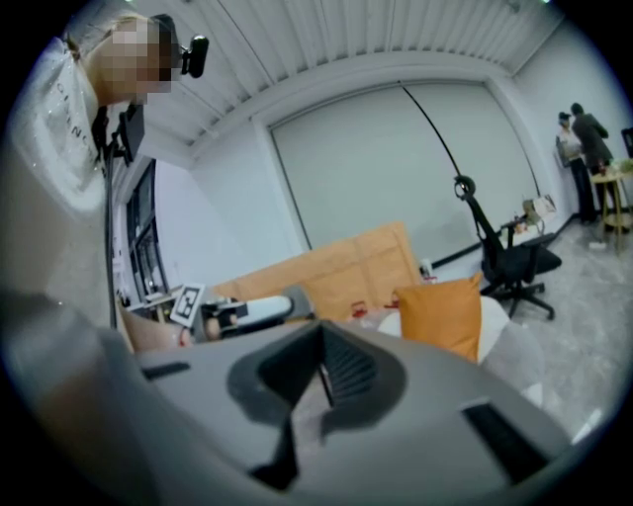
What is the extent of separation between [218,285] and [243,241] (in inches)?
22.14

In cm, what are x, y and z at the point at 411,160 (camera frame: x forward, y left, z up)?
(120.9, -91.2, 87.2)

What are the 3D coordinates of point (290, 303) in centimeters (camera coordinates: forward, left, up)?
(18.4, 3.8, -7.2)

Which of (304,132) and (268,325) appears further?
(304,132)

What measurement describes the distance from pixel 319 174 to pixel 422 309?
4.589 feet

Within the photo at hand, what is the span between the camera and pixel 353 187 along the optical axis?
52.93 inches

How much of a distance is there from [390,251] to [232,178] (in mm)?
1707

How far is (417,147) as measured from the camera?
1.18m

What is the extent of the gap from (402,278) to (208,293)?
3.952 feet

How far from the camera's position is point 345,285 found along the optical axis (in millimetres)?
1156

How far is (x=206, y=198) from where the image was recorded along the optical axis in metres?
1.49

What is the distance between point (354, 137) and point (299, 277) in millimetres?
1477

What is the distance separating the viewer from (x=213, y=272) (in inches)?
59.32

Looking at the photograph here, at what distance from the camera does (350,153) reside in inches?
52.20

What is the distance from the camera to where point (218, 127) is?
4.292 feet

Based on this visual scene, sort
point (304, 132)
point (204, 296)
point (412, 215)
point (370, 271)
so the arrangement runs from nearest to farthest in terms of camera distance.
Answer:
point (204, 296)
point (370, 271)
point (412, 215)
point (304, 132)

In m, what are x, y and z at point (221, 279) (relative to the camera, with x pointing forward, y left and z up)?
(1.485, 1.110, -0.345)

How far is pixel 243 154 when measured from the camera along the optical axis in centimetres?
136.0

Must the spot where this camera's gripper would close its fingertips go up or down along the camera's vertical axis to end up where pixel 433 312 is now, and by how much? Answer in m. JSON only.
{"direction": "down", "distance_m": 0.179}

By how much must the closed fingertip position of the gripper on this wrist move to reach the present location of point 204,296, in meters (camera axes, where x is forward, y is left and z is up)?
(0.069, 0.157, -0.016)

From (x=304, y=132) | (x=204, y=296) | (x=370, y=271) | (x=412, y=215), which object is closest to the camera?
(x=204, y=296)

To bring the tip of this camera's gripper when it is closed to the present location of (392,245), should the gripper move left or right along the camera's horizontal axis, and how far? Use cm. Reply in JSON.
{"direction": "right", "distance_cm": 56.3}

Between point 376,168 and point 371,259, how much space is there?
889 millimetres

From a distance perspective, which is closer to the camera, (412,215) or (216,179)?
(412,215)

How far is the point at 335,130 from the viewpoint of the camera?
52.57 inches

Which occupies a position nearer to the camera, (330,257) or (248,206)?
(330,257)

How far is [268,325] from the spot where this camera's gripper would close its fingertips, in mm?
105
